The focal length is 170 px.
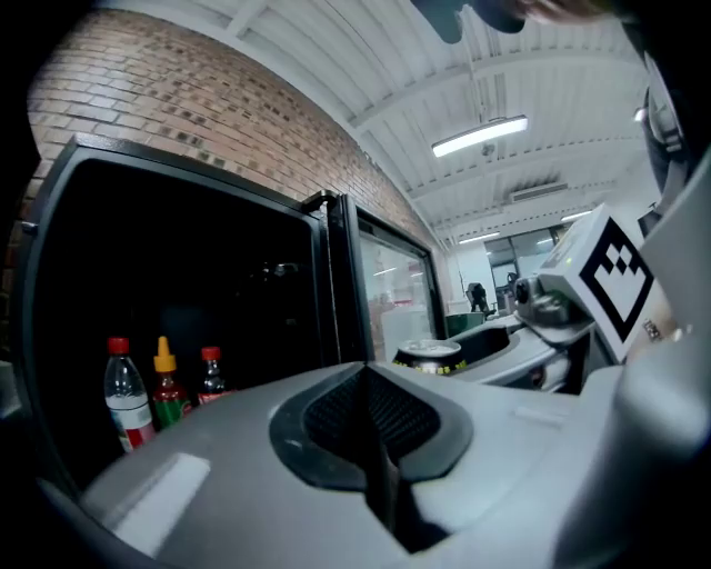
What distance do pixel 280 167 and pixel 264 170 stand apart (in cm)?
9.6

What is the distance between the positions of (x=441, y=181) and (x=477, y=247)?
6.152 feet

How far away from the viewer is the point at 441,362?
106 millimetres

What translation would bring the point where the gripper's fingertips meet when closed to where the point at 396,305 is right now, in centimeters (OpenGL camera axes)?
(6.7, 0.4, -23.4)

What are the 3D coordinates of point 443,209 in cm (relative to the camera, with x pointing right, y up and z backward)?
(185.4, 158.7, -333.9)

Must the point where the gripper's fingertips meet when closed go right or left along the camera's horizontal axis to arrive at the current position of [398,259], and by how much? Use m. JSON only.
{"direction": "right", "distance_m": 0.081}

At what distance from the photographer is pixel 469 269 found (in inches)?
139.10

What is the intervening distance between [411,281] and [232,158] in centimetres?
77.8

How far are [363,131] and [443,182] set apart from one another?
5.633 ft

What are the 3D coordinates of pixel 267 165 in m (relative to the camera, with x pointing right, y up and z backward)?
(-0.402, 0.506, -0.593)

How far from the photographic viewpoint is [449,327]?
1.901m

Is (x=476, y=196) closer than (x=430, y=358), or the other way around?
(x=430, y=358)

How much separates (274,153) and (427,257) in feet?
2.656

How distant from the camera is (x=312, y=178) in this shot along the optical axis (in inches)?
32.19

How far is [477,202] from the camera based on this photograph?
306.4cm

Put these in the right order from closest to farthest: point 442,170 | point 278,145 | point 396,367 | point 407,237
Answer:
point 396,367
point 407,237
point 278,145
point 442,170

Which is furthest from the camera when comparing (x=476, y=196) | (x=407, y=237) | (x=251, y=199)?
(x=476, y=196)

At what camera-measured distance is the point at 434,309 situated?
0.463 meters

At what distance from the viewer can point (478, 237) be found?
339.6cm

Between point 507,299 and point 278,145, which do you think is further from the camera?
point 507,299

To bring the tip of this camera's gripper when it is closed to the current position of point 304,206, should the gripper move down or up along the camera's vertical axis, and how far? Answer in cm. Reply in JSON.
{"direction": "up", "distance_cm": 17.4}

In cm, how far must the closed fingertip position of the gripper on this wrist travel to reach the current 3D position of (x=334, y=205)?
22.1

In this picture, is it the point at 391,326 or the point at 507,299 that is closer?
the point at 391,326

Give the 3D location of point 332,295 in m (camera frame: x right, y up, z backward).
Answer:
(-0.038, -0.020, -0.235)

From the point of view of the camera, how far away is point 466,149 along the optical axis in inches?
72.68

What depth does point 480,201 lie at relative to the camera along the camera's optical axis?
3.004 m

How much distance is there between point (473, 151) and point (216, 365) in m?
3.274
